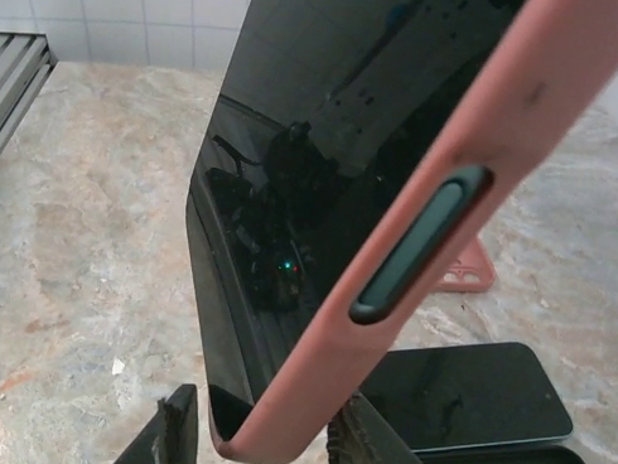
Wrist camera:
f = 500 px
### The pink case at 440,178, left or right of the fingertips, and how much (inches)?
Right 0.6 inches.

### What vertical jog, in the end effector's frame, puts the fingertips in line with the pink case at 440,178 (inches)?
Up 2.3 inches.

